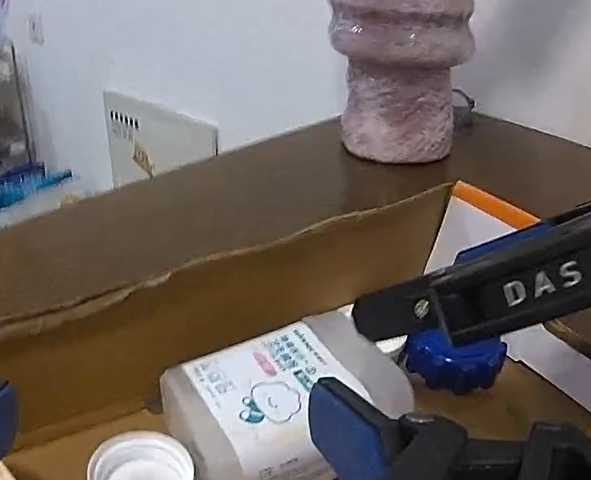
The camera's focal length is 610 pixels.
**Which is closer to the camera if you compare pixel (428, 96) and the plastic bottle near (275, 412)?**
The plastic bottle near (275, 412).

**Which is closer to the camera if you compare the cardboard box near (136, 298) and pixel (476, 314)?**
Pixel (476, 314).

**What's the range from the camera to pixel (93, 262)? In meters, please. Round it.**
0.39 meters.

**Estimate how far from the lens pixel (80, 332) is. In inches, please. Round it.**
9 inches.

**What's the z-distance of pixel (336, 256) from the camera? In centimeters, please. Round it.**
29 centimeters.

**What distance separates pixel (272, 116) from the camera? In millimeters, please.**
1029 millimeters.

